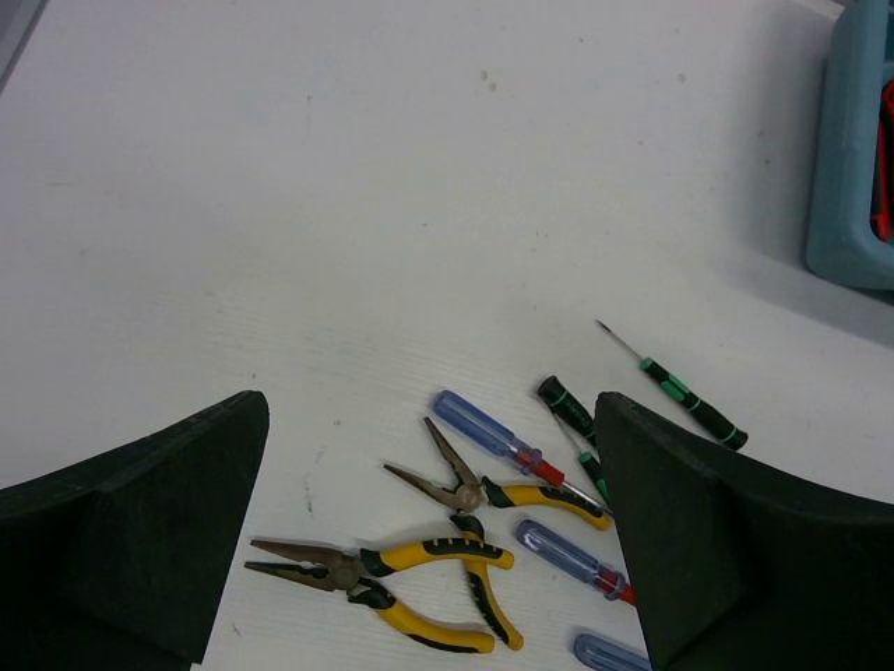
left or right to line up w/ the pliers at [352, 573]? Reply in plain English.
In this image, the pliers at [352, 573] sit on the gripper's left.
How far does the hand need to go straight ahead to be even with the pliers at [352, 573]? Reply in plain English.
The fingertips would draw even with the pliers at [352, 573] after a forward move of 18 millimeters.
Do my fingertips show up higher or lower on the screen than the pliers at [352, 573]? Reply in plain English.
In the frame, the fingertips appear higher than the pliers at [352, 573].
